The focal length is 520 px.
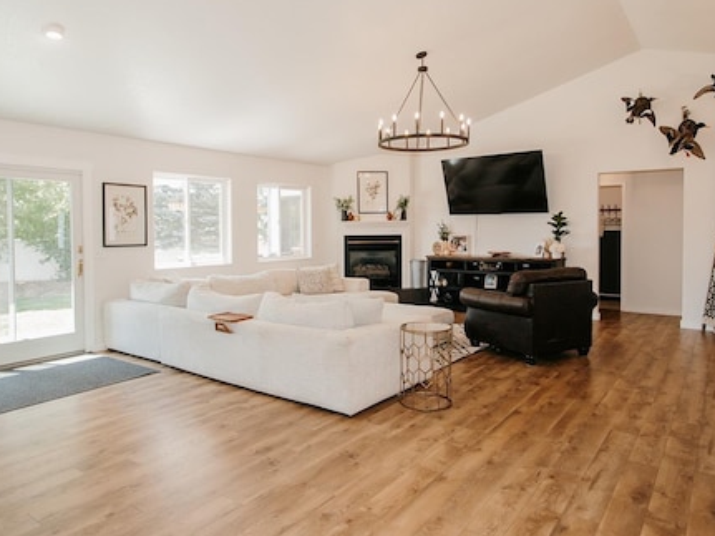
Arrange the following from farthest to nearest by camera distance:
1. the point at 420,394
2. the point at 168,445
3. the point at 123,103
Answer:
the point at 123,103, the point at 420,394, the point at 168,445

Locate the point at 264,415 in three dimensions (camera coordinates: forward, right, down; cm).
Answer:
(372, -66, 104)

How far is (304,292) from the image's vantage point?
6817 mm

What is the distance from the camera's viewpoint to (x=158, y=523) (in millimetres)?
2384

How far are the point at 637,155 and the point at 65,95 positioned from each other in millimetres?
6640

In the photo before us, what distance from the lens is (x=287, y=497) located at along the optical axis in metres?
2.61

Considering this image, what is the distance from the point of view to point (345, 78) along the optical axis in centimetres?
546

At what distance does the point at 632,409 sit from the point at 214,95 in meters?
4.56

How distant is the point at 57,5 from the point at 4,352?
3288 mm

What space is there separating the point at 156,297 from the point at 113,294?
0.82 m

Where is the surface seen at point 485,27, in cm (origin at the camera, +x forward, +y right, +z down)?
(493, 121, -230)

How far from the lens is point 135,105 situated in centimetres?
503

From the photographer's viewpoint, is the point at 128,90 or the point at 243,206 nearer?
the point at 128,90

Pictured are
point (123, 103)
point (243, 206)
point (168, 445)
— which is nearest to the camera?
point (168, 445)

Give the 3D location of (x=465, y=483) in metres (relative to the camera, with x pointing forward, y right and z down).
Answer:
(2.75, 0.56, 1.11)

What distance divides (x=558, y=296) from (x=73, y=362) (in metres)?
4.74

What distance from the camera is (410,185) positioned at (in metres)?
8.50

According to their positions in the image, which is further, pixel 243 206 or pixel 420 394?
pixel 243 206

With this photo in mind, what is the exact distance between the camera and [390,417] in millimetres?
3676

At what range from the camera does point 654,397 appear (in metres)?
4.06

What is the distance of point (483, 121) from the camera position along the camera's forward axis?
795 cm

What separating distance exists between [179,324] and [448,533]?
10.8 ft

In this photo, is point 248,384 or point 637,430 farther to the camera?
point 248,384
